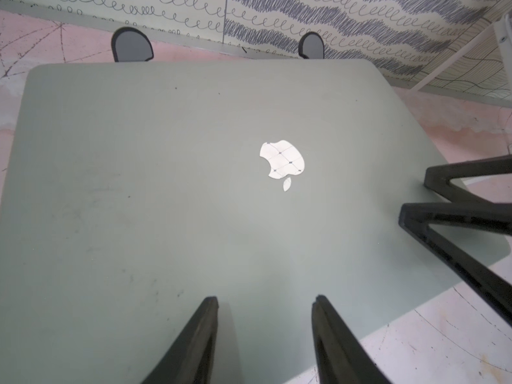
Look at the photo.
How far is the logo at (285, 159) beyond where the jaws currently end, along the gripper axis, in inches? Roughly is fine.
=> 3 in
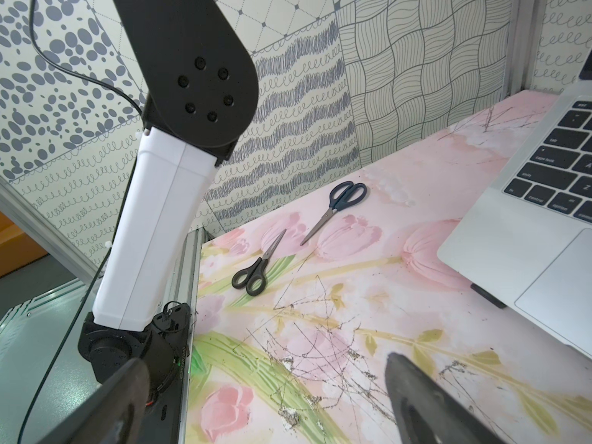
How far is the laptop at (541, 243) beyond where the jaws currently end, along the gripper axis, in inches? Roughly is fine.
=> 6 in
